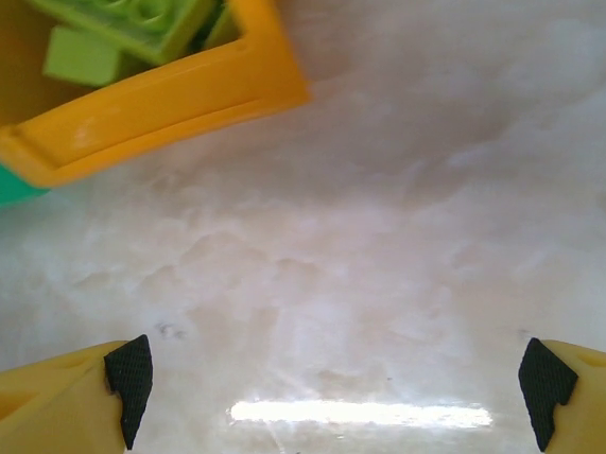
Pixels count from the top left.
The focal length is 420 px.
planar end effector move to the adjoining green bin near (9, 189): left 0.133 m, up 0.004 m
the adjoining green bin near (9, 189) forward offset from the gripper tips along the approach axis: 0.087 m
